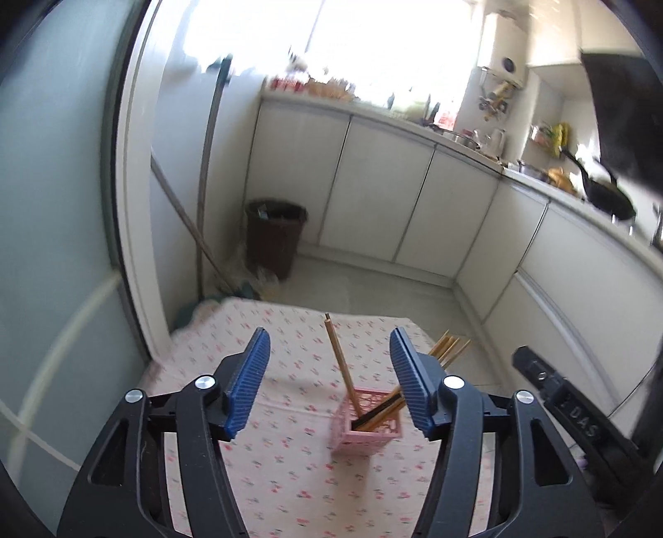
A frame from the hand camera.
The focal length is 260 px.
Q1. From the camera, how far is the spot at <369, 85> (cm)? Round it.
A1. 131 cm

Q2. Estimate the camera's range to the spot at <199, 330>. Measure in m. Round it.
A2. 0.45 m

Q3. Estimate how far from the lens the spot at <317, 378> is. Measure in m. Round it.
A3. 0.43 m

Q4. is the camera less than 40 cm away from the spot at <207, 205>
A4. no

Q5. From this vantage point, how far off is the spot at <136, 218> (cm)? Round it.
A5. 27 cm

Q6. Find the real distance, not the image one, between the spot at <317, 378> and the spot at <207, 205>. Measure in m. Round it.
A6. 0.65 m

